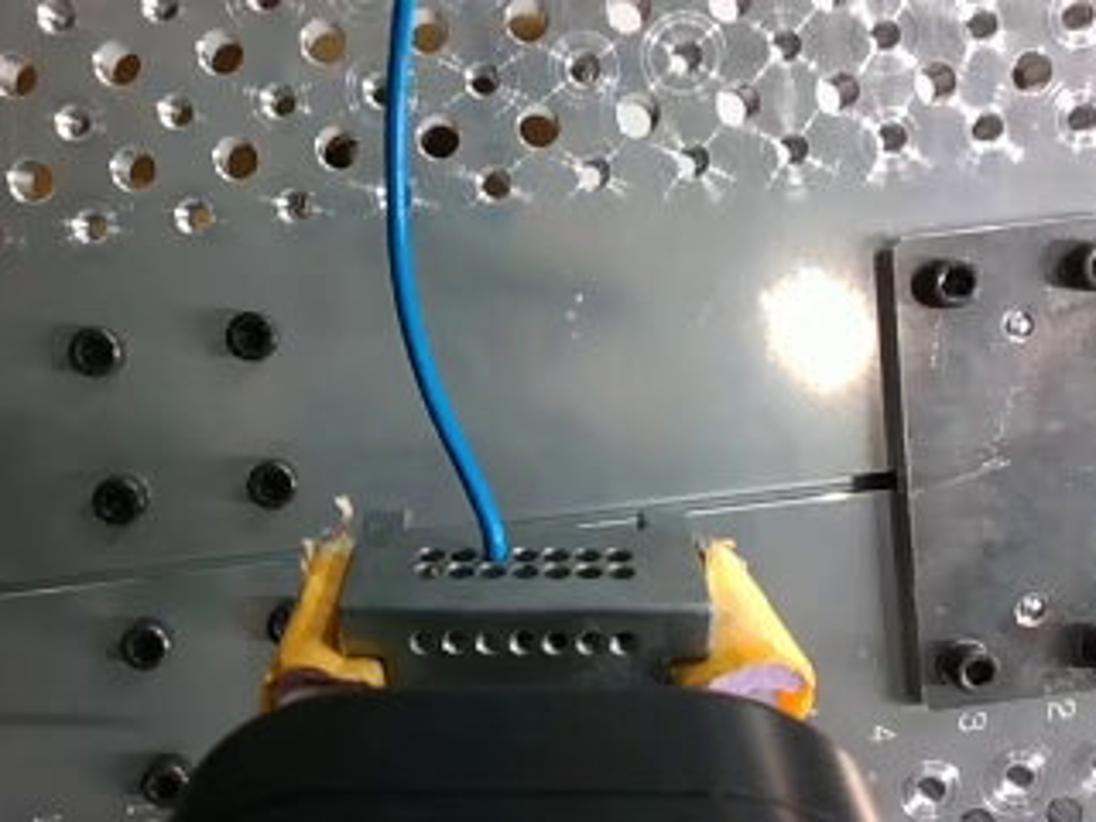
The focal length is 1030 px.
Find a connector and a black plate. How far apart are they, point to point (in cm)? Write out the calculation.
Connector: pixel (525, 573), depth: about 11.9 cm
Black plate: pixel (1015, 464), depth: about 21.4 cm
Gap in the image plane: about 10.3 cm
Depth gap = 21.4 - 11.9 = 9.5 cm
Distance = sqrt(gap in the image plane^2 + depth gap^2) = sqrt(10.3^2 + 9.5^2) = 14.0 cm
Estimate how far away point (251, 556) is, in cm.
21.4
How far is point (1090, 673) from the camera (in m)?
0.220
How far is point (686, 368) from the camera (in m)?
0.213
